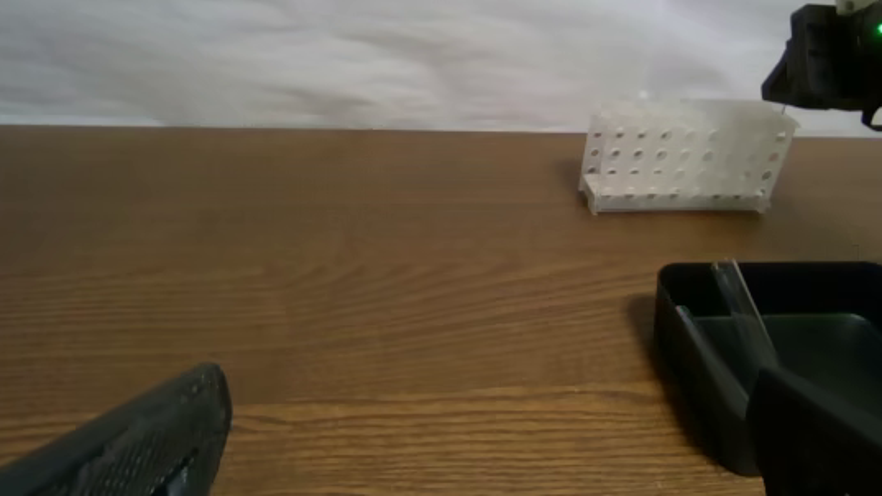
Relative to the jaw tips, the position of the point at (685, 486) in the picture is lower.
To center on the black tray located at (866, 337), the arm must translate right.
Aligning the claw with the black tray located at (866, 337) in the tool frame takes 10.2 inches to the right and 6.8 inches down.
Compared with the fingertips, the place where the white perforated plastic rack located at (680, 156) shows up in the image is higher.
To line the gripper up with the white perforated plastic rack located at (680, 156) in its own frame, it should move 6.5 inches to the right and 4.0 inches down.
